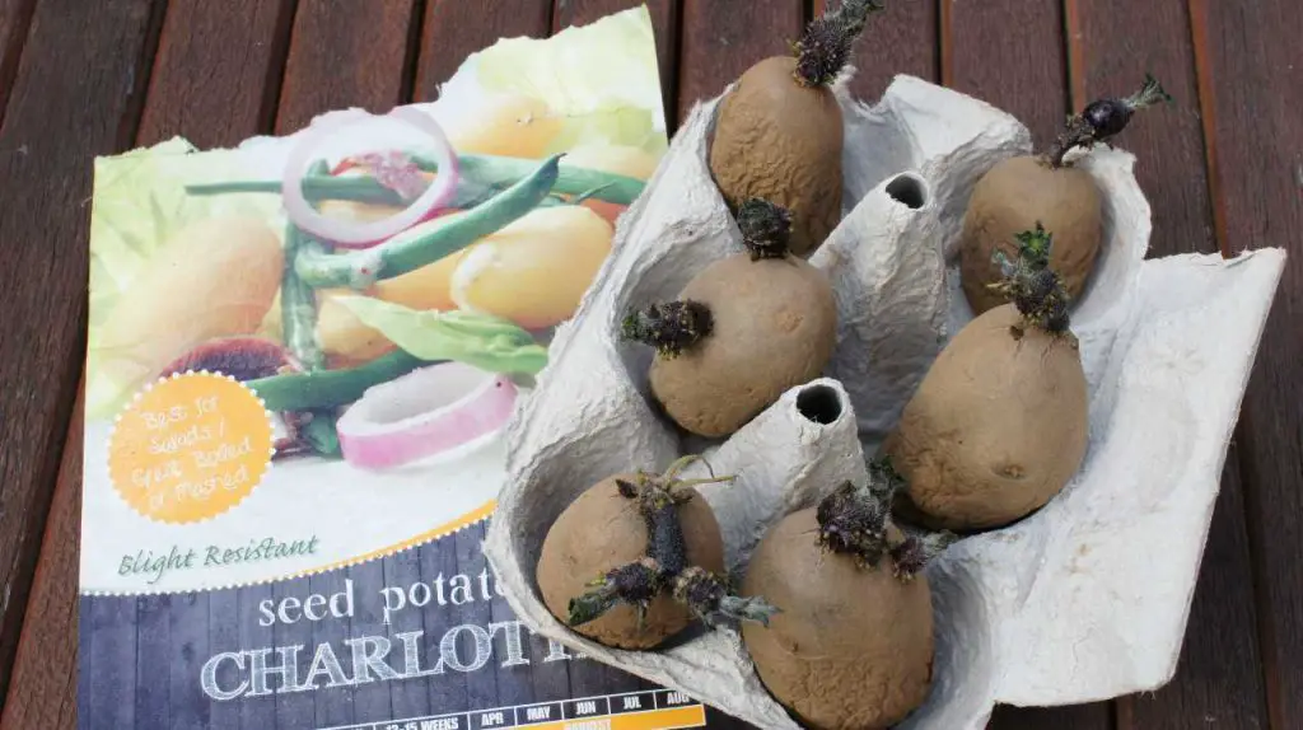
Of the pair pixel (953, 165) and the sprouting seed potato at (996, 407), the one farther out is pixel (953, 165).
Along the camera's viewing axis, pixel (196, 321) is 450 millimeters out.
A string stretched from pixel (196, 321) to the sprouting seed potato at (996, 407) would measure 235 millimeters.
Pixel (313, 359) and pixel (774, 463) differ in depth, and the closer of them is pixel (774, 463).
The segment joining pixel (774, 463) and pixel (313, 359) has a length of 161 millimeters.
